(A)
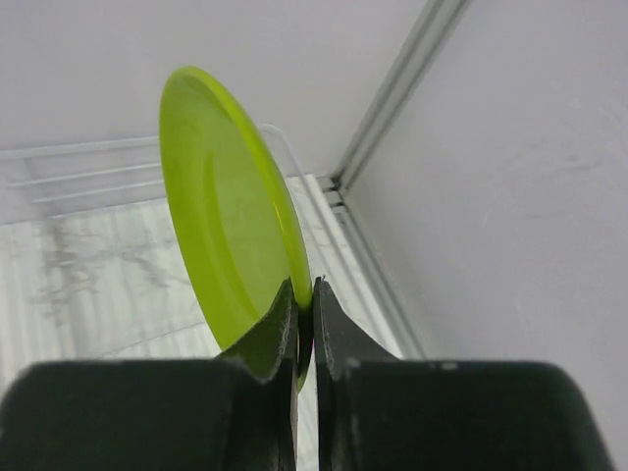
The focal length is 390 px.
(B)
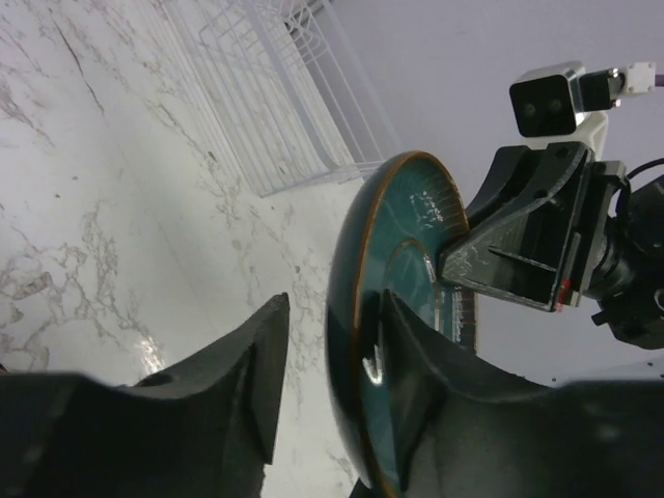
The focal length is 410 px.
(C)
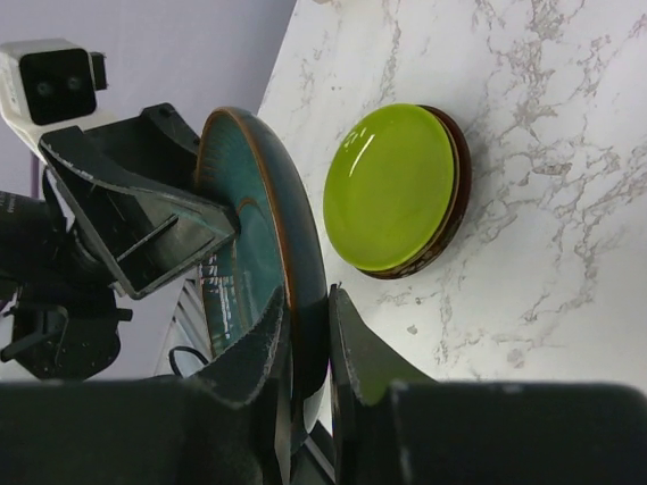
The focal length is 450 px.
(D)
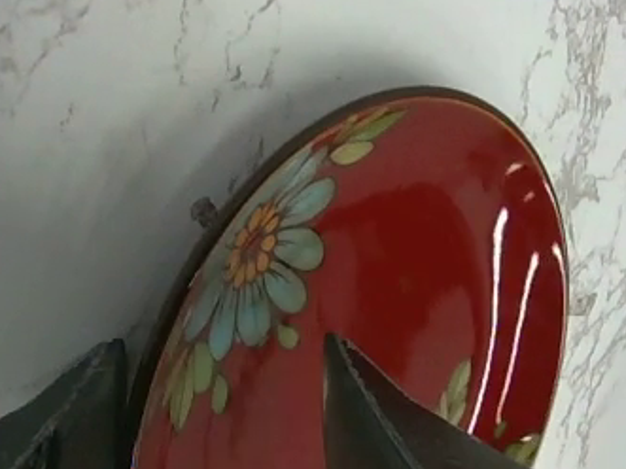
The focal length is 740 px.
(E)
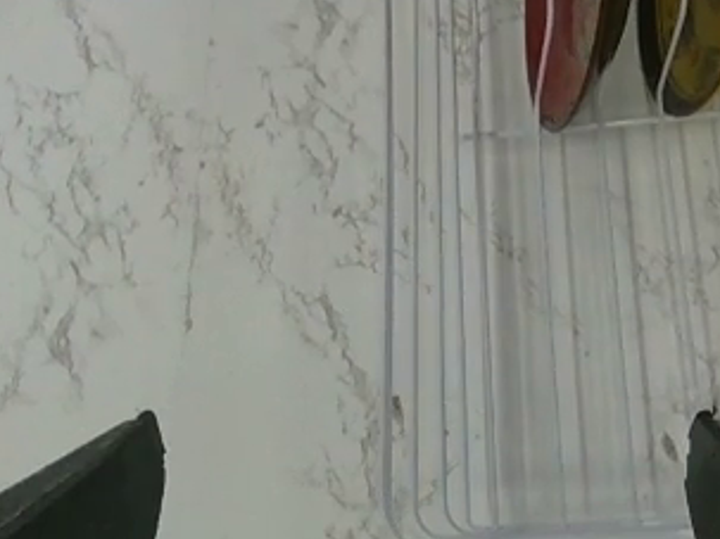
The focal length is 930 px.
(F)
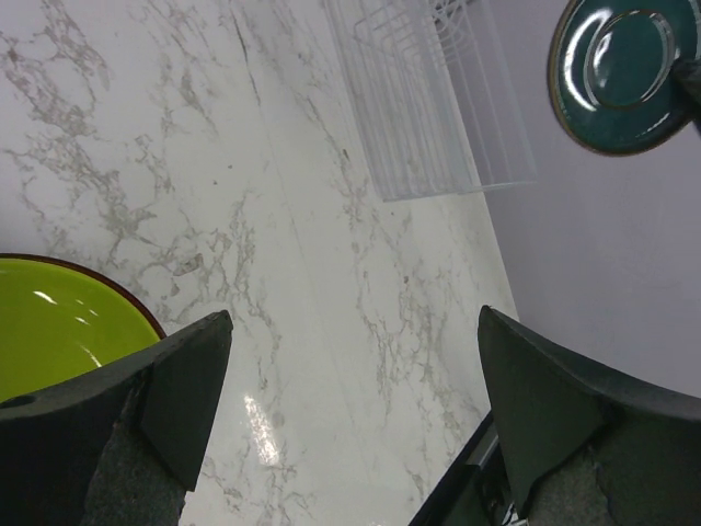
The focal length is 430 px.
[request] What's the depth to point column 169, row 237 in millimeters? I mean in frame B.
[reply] 356mm
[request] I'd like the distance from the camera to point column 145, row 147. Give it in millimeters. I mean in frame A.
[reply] 418mm
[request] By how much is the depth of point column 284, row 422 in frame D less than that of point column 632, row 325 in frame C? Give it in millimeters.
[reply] 82mm
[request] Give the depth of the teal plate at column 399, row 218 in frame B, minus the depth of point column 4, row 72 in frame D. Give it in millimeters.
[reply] 54mm
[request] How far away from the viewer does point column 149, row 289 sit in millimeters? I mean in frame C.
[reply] 236mm
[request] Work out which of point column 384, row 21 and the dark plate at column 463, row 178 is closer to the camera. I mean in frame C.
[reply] the dark plate at column 463, row 178
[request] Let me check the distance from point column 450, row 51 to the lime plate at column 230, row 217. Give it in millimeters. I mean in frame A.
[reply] 344mm
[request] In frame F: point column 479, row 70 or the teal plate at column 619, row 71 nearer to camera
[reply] the teal plate at column 619, row 71
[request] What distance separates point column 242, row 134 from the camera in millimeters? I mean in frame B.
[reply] 516mm
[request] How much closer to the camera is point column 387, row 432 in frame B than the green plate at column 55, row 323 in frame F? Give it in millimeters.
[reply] 83mm
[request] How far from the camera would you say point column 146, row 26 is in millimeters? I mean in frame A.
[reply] 307mm
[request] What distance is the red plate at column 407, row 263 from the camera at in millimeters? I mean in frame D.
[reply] 197mm
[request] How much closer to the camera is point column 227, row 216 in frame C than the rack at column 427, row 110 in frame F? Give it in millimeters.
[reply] 478mm
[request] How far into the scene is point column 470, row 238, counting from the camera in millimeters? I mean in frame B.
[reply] 209mm
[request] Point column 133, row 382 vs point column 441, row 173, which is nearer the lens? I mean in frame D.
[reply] point column 133, row 382
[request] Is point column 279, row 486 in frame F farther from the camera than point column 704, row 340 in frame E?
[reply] no
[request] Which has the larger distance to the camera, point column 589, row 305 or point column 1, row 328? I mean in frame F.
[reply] point column 589, row 305
